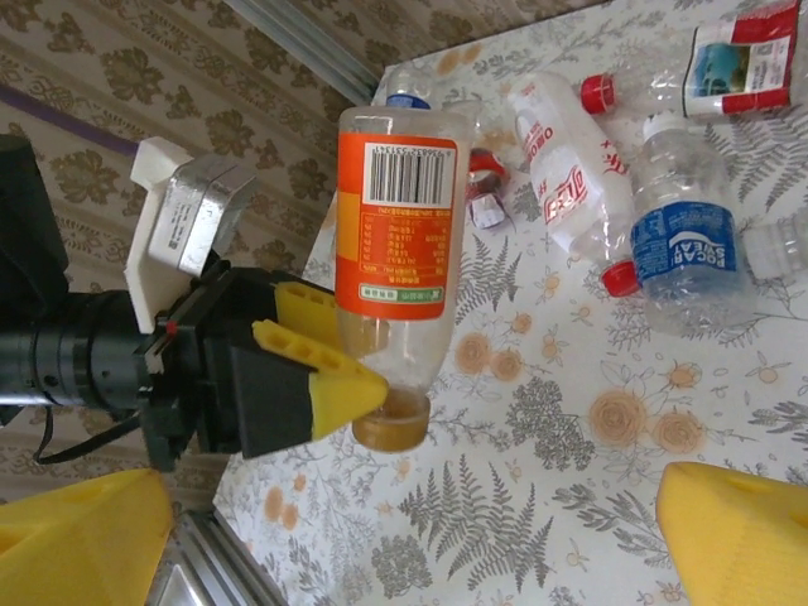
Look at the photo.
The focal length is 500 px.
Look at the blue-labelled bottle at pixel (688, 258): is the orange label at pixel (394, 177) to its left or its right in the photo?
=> left
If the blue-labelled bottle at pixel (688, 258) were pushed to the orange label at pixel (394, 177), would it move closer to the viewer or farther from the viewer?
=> closer
